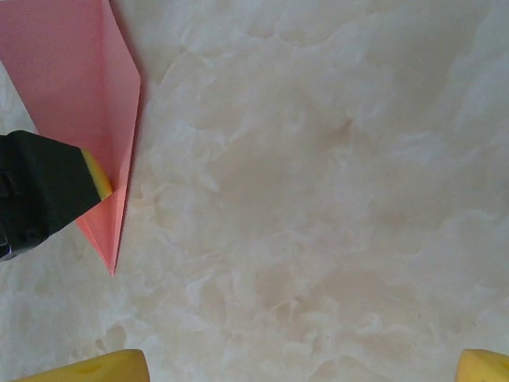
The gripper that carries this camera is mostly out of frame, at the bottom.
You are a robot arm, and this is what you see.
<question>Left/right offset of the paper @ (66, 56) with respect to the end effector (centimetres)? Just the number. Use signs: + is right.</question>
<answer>-16.6</answer>
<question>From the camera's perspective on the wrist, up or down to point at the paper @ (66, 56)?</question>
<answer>up</answer>
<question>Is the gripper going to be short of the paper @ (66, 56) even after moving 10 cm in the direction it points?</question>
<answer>yes</answer>
